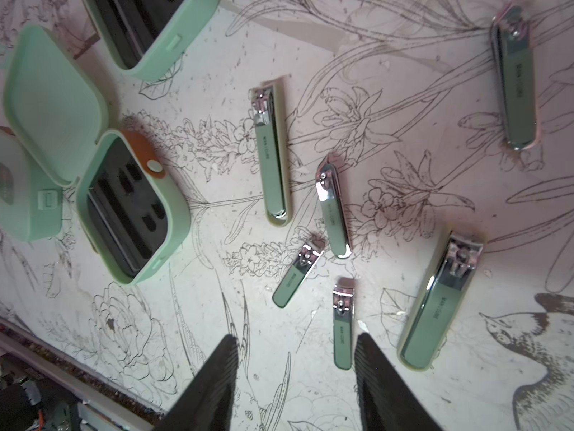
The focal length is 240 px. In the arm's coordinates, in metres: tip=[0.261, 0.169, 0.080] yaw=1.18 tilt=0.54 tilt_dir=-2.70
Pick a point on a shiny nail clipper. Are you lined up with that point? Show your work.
Shiny nail clipper: at (510, 30)
Going straight down, the gripper lands at: (338, 284)
Offset right in the image ≈ 0.074 m
Offset up in the image ≈ 0.121 m
Image right, in the arm's axes = (cos(yaw), sin(yaw)) = (cos(1.18), sin(1.18)) = (0.381, 0.925)
Image up, in the arm's axes = (-sin(yaw), cos(yaw)) = (-0.925, 0.381)
Move = offset right * image right + offset up * image up = 0.074 * (0.381, 0.925) + 0.121 * (-0.925, 0.381) = (-0.084, 0.115) m
Goal = tip + move = (0.261, 0.169) + (-0.084, 0.115) = (0.177, 0.284) m
Length of the move = sqrt((-0.084)^2 + 0.115^2) = 0.142 m
Lined up (within 0.02 m)? 0.142 >= 0.02, so no
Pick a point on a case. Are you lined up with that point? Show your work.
Case: at (53, 103)
Going straight down, the gripper lands at: (338, 284)
Offset right in the image ≈ -0.272 m
Offset up in the image ≈ 0.127 m
Image right, in the arm's axes = (cos(yaw), sin(yaw)) = (cos(1.18), sin(1.18)) = (0.381, 0.925)
Image up, in the arm's axes = (-sin(yaw), cos(yaw)) = (-0.925, 0.381)
Move = offset right * image right + offset up * image up = -0.272 * (0.381, 0.925) + 0.127 * (-0.925, 0.381) = (-0.221, -0.203) m
Goal = tip + move = (0.261, 0.169) + (-0.221, -0.203) = (0.040, -0.034) m
Length of the move = sqrt((-0.221)^2 + (-0.203)^2) = 0.300 m
Lined up (within 0.02 m)? 0.300 >= 0.02, so no
